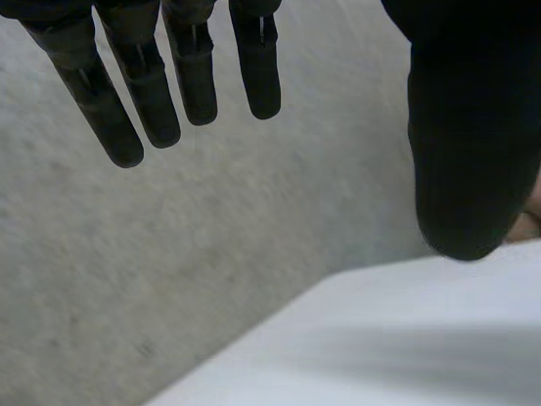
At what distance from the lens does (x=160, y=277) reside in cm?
65.3

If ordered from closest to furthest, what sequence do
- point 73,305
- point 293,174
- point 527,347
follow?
point 527,347, point 73,305, point 293,174

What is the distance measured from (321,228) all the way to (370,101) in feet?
1.582

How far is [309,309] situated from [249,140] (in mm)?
383

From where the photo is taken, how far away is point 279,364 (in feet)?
1.821

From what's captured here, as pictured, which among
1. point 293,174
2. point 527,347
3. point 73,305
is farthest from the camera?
point 293,174

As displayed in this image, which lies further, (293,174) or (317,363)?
(293,174)

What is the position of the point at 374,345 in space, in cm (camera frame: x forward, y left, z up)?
(50.6, -13.7, -19.0)

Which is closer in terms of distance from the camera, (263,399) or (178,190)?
(263,399)

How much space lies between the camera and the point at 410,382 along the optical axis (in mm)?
408

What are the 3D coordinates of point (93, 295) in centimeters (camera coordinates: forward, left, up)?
(58.2, 27.6, -14.5)

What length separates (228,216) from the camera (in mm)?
767

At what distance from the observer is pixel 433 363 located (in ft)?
1.394

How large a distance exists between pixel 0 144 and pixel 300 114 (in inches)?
25.38

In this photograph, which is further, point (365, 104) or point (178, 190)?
point (365, 104)

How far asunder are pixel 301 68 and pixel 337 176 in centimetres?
29.8

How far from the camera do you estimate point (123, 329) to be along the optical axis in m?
0.595

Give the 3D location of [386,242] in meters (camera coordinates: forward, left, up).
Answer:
(1.046, -0.314, -0.106)

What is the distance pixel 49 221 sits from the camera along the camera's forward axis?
574mm

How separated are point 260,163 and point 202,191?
16.7 centimetres

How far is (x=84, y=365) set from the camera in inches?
21.66

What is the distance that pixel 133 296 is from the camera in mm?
618

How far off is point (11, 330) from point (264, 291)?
435 mm
